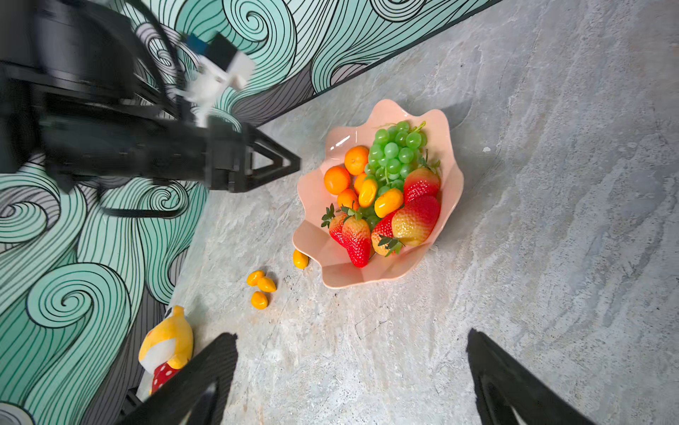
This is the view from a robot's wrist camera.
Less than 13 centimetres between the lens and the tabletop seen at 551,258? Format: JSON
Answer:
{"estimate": false}
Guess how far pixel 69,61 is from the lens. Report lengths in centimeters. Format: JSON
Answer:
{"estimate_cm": 16.9}
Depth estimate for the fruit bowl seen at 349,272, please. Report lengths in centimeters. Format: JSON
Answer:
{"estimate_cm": 30.1}
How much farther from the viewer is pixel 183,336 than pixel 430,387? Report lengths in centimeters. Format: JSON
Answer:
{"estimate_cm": 24.1}
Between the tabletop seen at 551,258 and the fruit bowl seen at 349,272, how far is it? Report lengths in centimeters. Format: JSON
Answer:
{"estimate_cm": 20.9}
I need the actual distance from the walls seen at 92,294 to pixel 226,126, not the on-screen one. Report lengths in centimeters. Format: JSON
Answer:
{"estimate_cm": 68.9}
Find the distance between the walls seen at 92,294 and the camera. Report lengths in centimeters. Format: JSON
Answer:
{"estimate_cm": 59.2}
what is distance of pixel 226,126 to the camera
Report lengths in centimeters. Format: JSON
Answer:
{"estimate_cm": 23.1}
